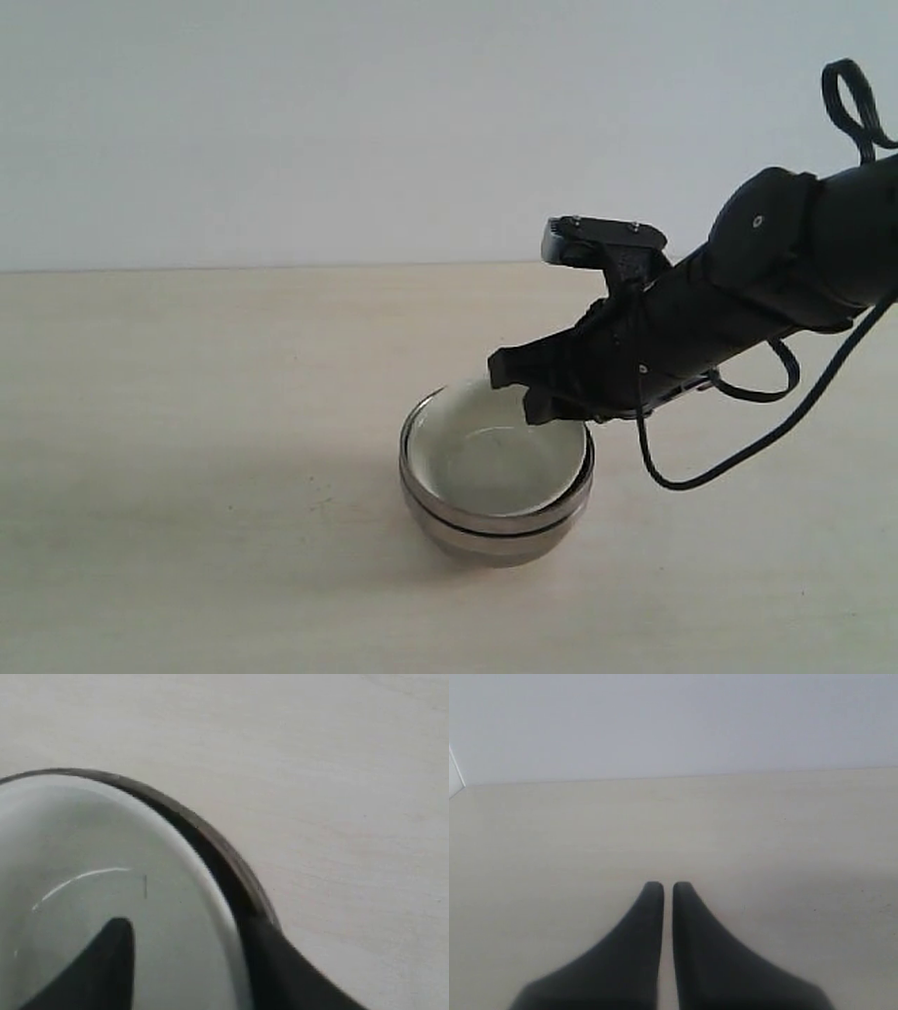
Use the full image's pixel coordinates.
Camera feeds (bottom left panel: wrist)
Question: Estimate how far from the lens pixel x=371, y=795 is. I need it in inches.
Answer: 8 inches

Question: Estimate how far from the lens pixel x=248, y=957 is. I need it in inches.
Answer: 4 inches

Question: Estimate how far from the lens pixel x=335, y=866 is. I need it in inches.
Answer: 8 inches

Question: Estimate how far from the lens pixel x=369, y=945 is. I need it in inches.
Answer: 8 inches

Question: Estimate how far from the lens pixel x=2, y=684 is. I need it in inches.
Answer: 10 inches

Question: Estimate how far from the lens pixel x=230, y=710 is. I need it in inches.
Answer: 9 inches

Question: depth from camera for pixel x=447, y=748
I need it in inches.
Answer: 8 inches

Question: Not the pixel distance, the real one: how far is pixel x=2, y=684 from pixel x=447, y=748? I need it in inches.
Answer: 9 inches

